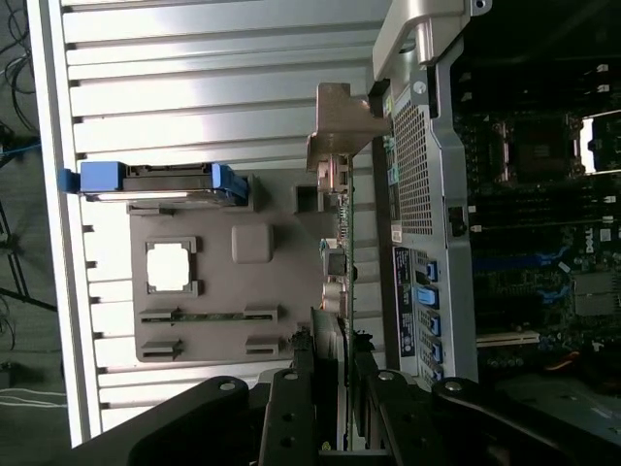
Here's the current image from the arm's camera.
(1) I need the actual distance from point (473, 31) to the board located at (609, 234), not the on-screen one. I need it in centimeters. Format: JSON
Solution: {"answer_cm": 26.5}
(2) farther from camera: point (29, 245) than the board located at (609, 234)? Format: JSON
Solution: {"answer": true}
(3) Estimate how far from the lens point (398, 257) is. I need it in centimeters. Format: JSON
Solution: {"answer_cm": 40.8}
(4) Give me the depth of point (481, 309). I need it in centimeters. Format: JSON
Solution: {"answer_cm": 40.8}
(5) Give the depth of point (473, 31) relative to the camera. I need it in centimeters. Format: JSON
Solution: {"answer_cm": 33.0}
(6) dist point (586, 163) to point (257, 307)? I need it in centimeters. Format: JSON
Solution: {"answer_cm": 37.9}
